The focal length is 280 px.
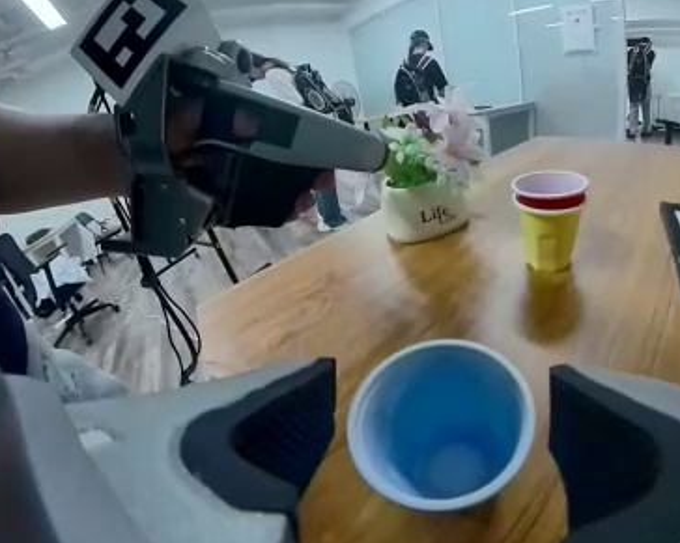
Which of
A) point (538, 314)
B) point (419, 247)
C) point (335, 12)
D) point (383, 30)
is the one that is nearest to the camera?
point (538, 314)

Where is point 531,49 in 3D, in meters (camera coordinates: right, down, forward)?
(1.799, -2.272, 1.843)

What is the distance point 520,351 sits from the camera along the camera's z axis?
183 millimetres

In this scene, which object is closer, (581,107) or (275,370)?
(275,370)

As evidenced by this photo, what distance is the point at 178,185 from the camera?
0.157 m

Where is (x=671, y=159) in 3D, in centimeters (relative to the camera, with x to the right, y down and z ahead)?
(69.4, -22.2, 29.6)

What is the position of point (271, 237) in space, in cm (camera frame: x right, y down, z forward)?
(-65.0, -30.6, 275.8)

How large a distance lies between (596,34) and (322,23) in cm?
442.7

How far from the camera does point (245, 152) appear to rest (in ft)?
0.487

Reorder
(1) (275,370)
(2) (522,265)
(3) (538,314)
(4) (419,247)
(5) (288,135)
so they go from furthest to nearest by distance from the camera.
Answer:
(4) (419,247) → (2) (522,265) → (3) (538,314) → (5) (288,135) → (1) (275,370)

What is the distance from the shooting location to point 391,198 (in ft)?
1.153

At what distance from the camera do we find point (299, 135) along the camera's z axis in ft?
0.474

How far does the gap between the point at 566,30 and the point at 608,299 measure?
314.8 cm

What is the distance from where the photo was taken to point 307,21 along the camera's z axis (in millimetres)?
3862

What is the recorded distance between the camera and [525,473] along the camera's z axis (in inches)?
4.78

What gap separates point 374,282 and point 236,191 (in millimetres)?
183

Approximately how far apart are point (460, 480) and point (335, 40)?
5835 mm

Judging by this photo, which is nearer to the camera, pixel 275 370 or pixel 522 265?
pixel 275 370

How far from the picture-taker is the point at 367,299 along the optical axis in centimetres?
30.4

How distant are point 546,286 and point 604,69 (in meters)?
2.989

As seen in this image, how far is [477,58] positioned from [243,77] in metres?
3.592

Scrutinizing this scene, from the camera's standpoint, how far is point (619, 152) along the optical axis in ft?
1.333

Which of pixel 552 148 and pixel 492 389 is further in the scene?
pixel 552 148
